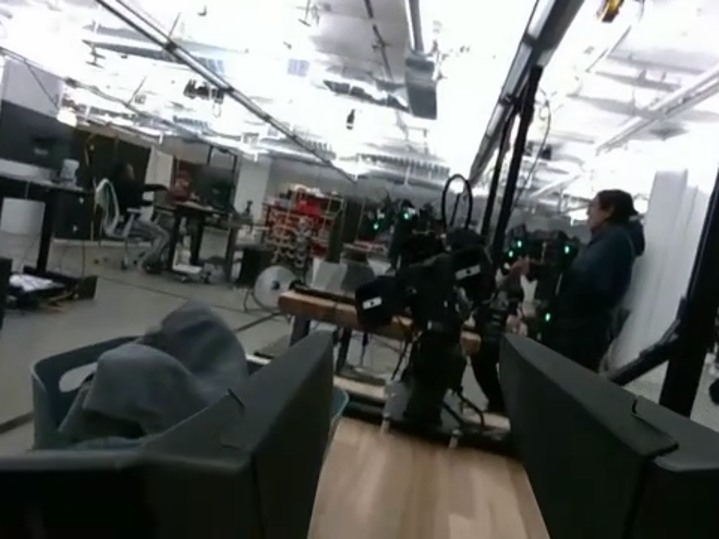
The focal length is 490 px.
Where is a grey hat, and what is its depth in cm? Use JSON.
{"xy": [146, 381], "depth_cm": 40.7}
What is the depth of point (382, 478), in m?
0.610
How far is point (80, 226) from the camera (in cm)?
460.5
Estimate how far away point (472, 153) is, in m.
5.071
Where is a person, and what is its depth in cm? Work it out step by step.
Position in the image: (601, 292)
Edges: (570, 267), (626, 287)
Size in pixels = √((626 - 570)² + (287 - 267)²) = 59 px
Real size ≈ 27.6 cm
Depth = focal length × real size / size in pixels = 490 × 27.6 / 59 = 229.2 cm
